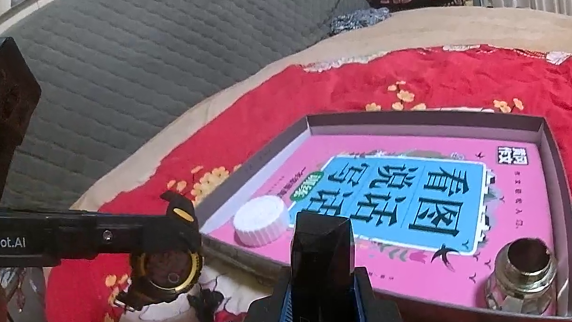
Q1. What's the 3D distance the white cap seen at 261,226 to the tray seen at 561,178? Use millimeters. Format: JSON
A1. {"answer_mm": 243}

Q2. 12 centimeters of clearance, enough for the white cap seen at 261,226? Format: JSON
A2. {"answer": true}

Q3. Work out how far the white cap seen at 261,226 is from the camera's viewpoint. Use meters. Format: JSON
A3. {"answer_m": 0.236}

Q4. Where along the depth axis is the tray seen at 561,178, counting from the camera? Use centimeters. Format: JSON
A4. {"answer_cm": 16.4}

